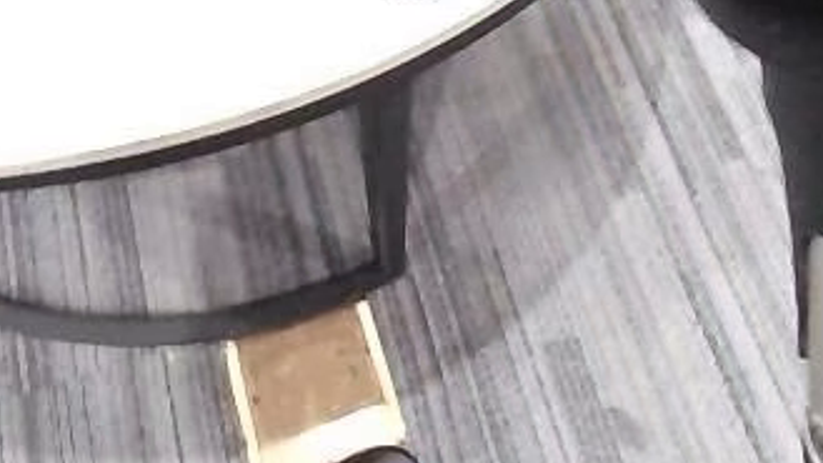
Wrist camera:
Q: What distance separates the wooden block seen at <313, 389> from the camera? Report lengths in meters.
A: 0.556 m
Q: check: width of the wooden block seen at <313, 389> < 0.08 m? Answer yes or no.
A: no
